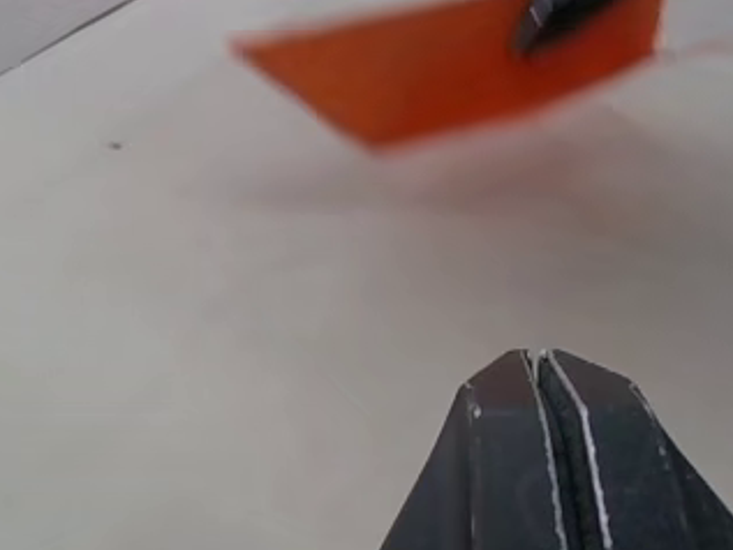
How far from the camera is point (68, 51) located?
0.364 m

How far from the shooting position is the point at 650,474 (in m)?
0.067

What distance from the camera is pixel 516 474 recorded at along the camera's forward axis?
0.222 ft

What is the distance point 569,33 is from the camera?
0.258m

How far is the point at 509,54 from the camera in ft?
0.865

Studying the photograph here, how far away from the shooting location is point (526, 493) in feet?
0.217

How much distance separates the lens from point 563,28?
0.252 meters

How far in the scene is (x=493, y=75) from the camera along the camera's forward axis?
26.7 centimetres
